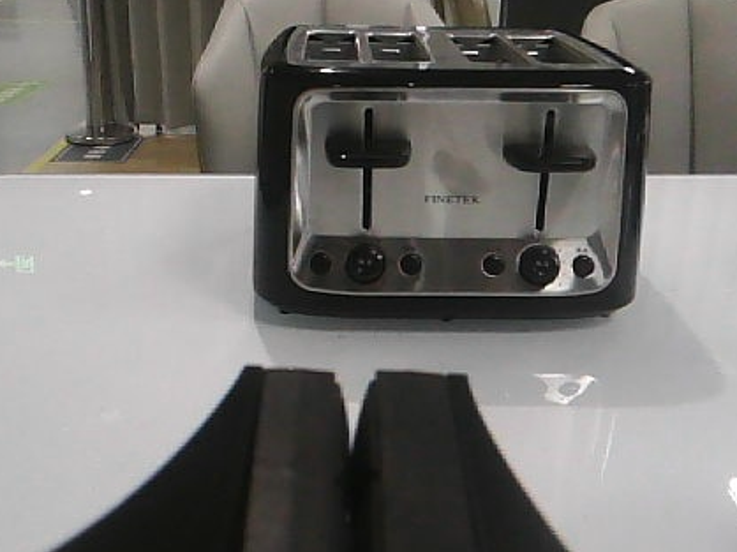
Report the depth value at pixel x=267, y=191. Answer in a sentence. It's about 562 millimeters away.
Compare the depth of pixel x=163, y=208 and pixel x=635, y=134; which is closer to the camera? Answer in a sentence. It's pixel x=635, y=134.
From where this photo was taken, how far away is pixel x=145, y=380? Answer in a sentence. That's 520 millimeters.
